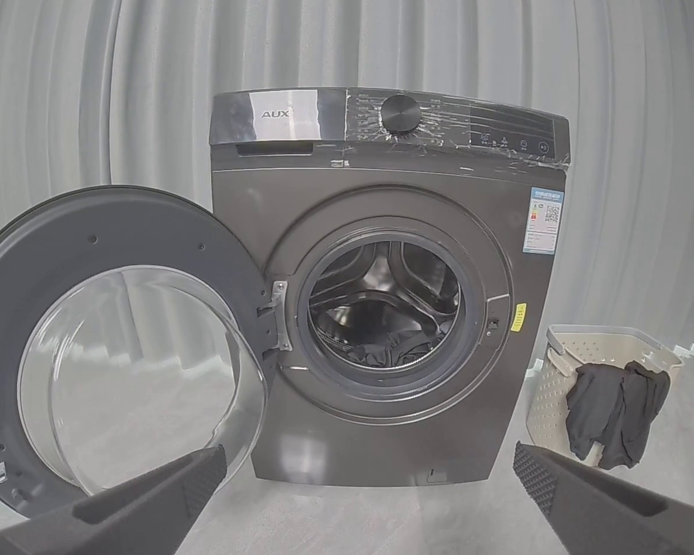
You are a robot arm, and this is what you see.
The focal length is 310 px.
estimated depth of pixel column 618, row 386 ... 511 mm
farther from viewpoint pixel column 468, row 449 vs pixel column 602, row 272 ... Pixel column 602, row 272
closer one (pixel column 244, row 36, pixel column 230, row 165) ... Pixel column 230, row 165
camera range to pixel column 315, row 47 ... 839 mm
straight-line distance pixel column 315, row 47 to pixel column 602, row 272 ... 1397 mm
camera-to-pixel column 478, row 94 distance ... 915 mm
